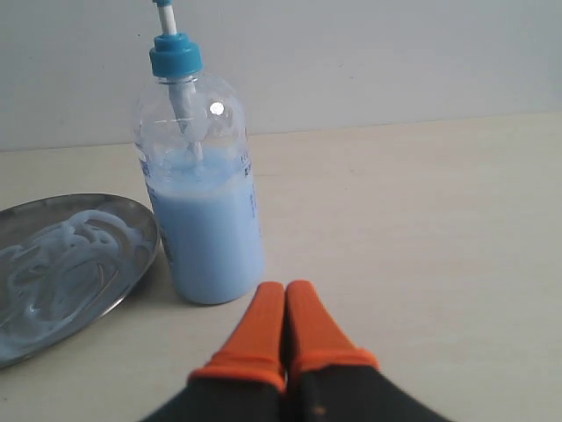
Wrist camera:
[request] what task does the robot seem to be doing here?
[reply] It seems to be working with a pump bottle of blue liquid and a metal dish, perhaps dispensing the liquid.
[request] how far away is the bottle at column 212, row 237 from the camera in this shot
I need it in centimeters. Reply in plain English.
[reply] 34.0 cm, roughly.
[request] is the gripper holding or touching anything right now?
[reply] No, its fingers look closed together with nothing visible between them.
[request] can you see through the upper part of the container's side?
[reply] Yes, it's clear.
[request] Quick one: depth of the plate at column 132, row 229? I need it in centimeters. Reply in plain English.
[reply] Approximately 48.6 cm.
